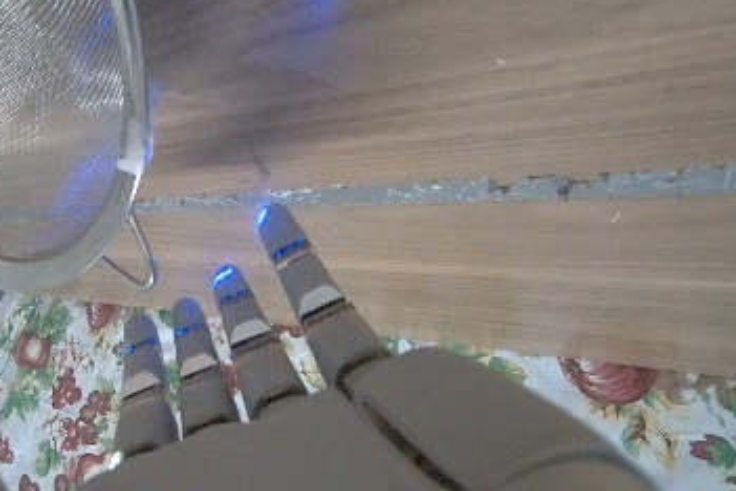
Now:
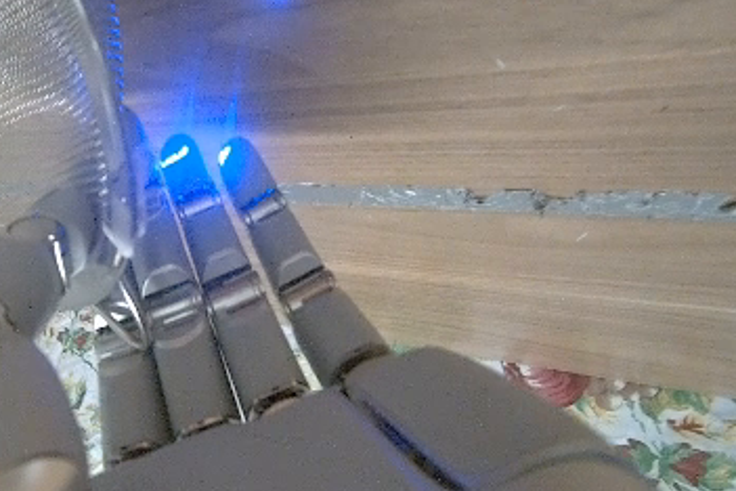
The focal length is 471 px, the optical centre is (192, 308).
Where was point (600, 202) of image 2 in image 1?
[626, 182]
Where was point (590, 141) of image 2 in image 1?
[602, 125]
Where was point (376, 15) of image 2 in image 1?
[380, 30]
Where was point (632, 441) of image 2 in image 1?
[710, 437]
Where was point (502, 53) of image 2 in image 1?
[501, 52]
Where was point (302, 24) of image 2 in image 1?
[316, 43]
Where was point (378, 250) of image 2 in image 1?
[413, 247]
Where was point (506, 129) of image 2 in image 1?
[518, 120]
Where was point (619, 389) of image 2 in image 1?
[692, 382]
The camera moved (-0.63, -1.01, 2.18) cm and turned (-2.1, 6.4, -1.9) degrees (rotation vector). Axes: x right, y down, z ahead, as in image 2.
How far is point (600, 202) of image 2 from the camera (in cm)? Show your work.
Match in image 1: (626, 182)
Lens distortion: small, but non-square pixels can throw off triangulation
Depth by eye ≈ 19.1 cm
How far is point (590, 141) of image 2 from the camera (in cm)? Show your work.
Match in image 1: (602, 125)
Lens distortion: small, but non-square pixels can throw off triangulation
Depth by eye ≈ 16.5 cm
